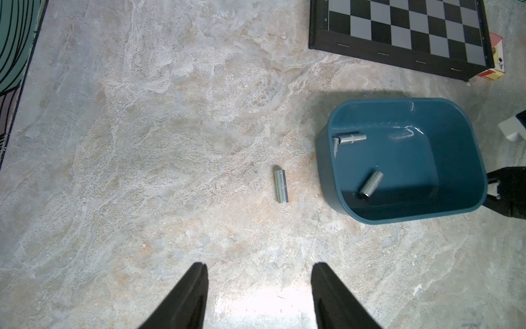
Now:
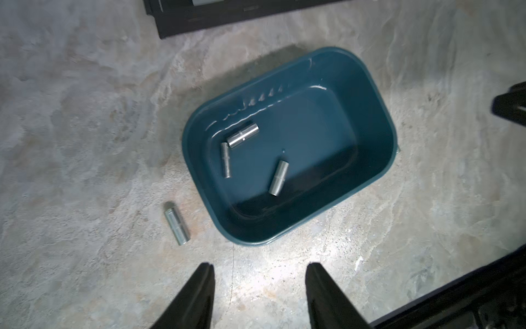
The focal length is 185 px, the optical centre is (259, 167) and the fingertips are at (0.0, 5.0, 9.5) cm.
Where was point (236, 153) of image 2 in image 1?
[340, 151]
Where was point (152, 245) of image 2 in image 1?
[254, 195]
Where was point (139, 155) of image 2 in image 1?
[267, 120]
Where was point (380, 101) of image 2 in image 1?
[478, 152]
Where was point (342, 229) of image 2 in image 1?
[409, 251]
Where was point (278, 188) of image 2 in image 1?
[370, 191]
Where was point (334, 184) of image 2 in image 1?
[410, 209]
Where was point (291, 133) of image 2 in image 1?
[386, 154]
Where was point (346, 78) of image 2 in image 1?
[445, 129]
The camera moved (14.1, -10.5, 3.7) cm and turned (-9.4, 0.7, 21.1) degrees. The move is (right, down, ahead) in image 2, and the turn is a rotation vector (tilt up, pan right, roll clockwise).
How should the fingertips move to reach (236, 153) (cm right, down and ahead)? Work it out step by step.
In image 1: (340, 151)
Lens distortion: small
Without the rotation = (340, 151) rotated by (9.4, -0.7, -21.1) degrees = (323, 91)
Parallax in x = 323 - 236 = 87 px
Pixels from centre = 323 - 259 = 64 px
Depth = (focal length * move right - pixels from centre * move ahead) / parallax = (185 * 14.1 - 64 * 3.7) / 87 = (2608.5 - 236.8) / 87 = 2371.7 / 87 = 27.3 cm
Right of the camera: about -3.5 cm
Down from the camera: about -1.8 cm
From the fingertips = (right, down, depth) - fingertips = (-3.5, -1.8, 27.3) - (0.0, 5.0, 9.5) = (-3.5, -6.8, 17.8) cm
Between the fingers? no
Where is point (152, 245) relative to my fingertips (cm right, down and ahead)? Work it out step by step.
In image 1: (254, 195)
Lens distortion: small
Without the rotation = (254, 195) rotated by (9.4, -0.7, -21.1) degrees = (257, 165)
Parallax in x = 257 - 152 = 105 px
Pixels from centre = 257 - 259 = -2 px
Depth = (focal length * move right - pixels from centre * move ahead) / parallax = (185 * 14.1 - (-2) * 3.7) / 105 = (2608.5 - (-7.4)) / 105 = 2615.9 / 105 = 24.9 cm
Right of the camera: about -14.5 cm
Down from the camera: about 9.9 cm
From the fingertips = (right, down, depth) - fingertips = (-14.5, 9.9, 24.9) - (0.0, 5.0, 9.5) = (-14.5, 4.9, 15.4) cm
Between the fingers? no
